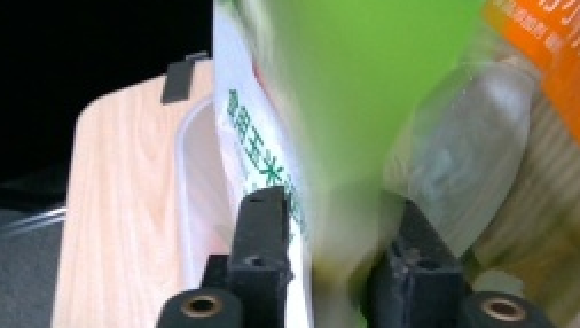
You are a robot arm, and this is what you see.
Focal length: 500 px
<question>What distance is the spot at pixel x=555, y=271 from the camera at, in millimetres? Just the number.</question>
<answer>137</answer>
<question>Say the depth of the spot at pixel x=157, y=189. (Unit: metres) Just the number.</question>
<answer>0.324</answer>
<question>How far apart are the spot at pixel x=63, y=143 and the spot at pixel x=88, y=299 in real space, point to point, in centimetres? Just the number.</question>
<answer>86.2</answer>
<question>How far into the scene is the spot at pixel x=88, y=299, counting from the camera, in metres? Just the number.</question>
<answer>0.281</answer>
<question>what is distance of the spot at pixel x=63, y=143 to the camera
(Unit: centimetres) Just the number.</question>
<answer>105.1</answer>
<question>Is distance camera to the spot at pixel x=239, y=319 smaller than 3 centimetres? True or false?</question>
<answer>false</answer>
